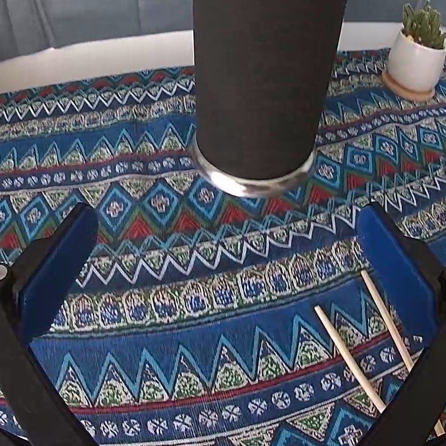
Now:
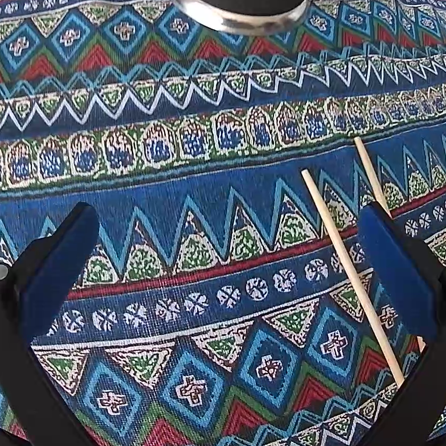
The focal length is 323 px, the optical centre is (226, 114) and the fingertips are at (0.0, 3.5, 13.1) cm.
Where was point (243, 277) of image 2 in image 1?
[269, 392]
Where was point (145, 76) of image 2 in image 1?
[180, 242]
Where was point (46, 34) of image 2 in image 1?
[93, 205]
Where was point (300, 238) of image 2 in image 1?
[315, 359]
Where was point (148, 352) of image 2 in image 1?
out of view
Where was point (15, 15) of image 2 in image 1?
[64, 184]
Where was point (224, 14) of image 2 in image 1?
[242, 181]
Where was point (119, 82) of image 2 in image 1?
[160, 249]
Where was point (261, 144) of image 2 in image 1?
[279, 290]
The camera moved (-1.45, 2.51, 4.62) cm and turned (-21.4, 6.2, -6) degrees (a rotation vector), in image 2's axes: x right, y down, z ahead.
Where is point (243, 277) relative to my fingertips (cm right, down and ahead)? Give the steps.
Match in image 1: (269, 392)
Lens distortion: too large to triangulate
Depth by eye ≈ 13.8 cm
Right of the camera ≈ 0.8 cm
Down from the camera ≈ 7.7 cm
Offset = (right, down, depth) − fingertips = (0.8, 7.7, 13.8) − (0.0, 3.5, 13.1) = (0.8, 4.2, 0.7) cm
Is that point where the fingertips would close? no
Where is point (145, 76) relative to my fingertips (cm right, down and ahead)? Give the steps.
Match in image 1: (180, 242)
Lens distortion: too large to triangulate
Depth by eye ≈ 18.3 cm
Right of the camera = (x − centre x) × depth ÷ focal length = (145 − 226) × 18.3 ÷ 323 = -4.6 cm
Down from the camera = (y − centre y) × depth ÷ focal length = (76 − 114) × 18.3 ÷ 323 = -2.2 cm
Offset = (right, down, depth) − fingertips = (-4.6, -2.2, 18.3) − (0.0, 3.5, 13.1) = (-4.6, -5.7, 5.2) cm
Is that point where the fingertips would close? no
